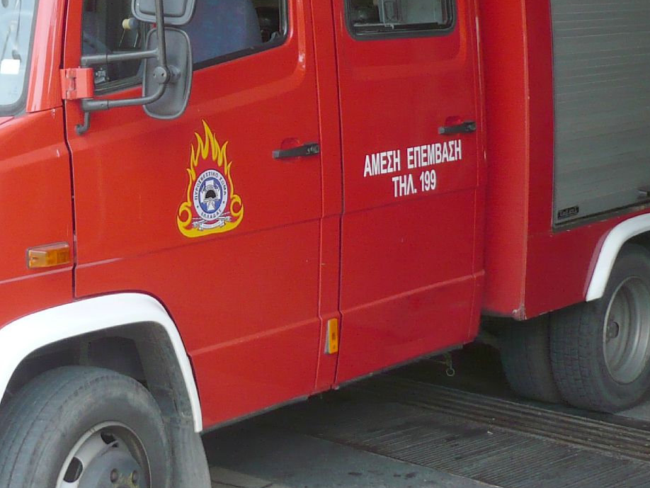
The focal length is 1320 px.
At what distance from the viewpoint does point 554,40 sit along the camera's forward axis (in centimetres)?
540

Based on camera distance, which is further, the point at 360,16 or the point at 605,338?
the point at 605,338

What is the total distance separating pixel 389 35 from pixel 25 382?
6.09 ft

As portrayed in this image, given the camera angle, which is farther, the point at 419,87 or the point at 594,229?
the point at 594,229

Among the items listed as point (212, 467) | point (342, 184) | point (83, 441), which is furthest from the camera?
point (212, 467)

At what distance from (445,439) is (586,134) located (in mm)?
1445

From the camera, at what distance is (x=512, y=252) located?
5.36m

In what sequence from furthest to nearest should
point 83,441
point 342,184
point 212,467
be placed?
point 212,467, point 342,184, point 83,441

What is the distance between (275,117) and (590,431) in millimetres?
2536

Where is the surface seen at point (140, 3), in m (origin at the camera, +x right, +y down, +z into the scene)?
(-0.50, -0.65, 3.52)

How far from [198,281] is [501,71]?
70.2 inches

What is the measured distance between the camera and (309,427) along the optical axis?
5995 millimetres

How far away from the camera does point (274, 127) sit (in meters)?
4.27

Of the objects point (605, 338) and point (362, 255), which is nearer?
point (362, 255)

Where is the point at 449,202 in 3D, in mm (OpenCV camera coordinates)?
(471, -160, 5129)

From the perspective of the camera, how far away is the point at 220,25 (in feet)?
13.5

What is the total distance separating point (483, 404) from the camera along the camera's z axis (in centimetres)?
641

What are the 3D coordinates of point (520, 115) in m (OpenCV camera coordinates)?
(0.76, -0.50, 5.25)

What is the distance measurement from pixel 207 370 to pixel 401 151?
118 cm

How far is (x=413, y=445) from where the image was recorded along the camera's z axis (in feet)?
19.1

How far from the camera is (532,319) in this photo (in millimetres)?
6074

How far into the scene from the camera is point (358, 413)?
6233 mm

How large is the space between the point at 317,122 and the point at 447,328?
46.9 inches
